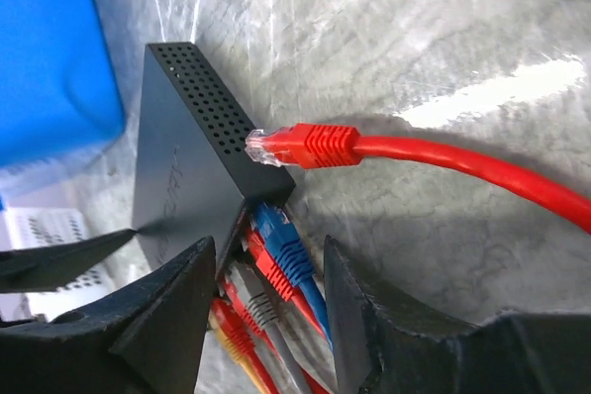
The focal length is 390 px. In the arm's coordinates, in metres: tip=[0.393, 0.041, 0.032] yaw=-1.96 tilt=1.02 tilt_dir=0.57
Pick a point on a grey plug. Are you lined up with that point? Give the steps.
Grey plug: pixel (259, 304)
Spot straight below the gripper: (275, 243)
Error right in the image ≈ -0.018 m
Error up in the image ≈ -0.040 m
Image right, in the arm's axes = (cos(yaw), sin(yaw)) = (cos(-1.96), sin(-1.96)) = (-0.379, -0.925)
Image up, in the arm's axes = (-sin(yaw), cos(yaw)) = (0.925, -0.379)
Move = error right * image right + error up * image up = -0.018 * (-0.379, -0.925) + (-0.040) * (0.925, -0.379) = (-0.030, 0.032) m
Goal = tip + move = (0.393, 0.041) + (-0.030, 0.032) = (0.363, 0.073) m
Distance to move = sqrt((-0.030)^2 + 0.032^2) = 0.044 m
Lined up (within 0.02 m)? 0.044 >= 0.02, so no
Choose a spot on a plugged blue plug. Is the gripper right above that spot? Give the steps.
Plugged blue plug: pixel (284, 245)
Spot straight below the gripper: (275, 243)
Error right in the image ≈ 0.004 m
Error up in the image ≈ 0.001 m
Image right, in the arm's axes = (cos(yaw), sin(yaw)) = (cos(-1.96), sin(-1.96)) = (-0.379, -0.925)
Image up, in the arm's axes = (-sin(yaw), cos(yaw)) = (0.925, -0.379)
Move = error right * image right + error up * image up = 0.004 * (-0.379, -0.925) + 0.001 * (0.925, -0.379) = (-0.001, -0.004) m
Goal = tip + move = (0.393, 0.041) + (-0.001, -0.004) = (0.392, 0.037) m
Distance to move = sqrt((-0.001)^2 + (-0.004)^2) = 0.004 m
Lined up (within 0.02 m)? 0.004 < 0.02, so yes
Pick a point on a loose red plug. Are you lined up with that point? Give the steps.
Loose red plug: pixel (299, 147)
Spot straight below the gripper: (275, 243)
Error right in the image ≈ 0.017 m
Error up in the image ≈ 0.041 m
Image right, in the arm's axes = (cos(yaw), sin(yaw)) = (cos(-1.96), sin(-1.96)) = (-0.379, -0.925)
Image up, in the arm's axes = (-sin(yaw), cos(yaw)) = (0.925, -0.379)
Move = error right * image right + error up * image up = 0.017 * (-0.379, -0.925) + 0.041 * (0.925, -0.379) = (0.031, -0.031) m
Goal = tip + move = (0.393, 0.041) + (0.031, -0.031) = (0.424, 0.010) m
Distance to move = sqrt(0.031^2 + (-0.031)^2) = 0.044 m
Lined up (within 0.02 m)? 0.044 >= 0.02, so no
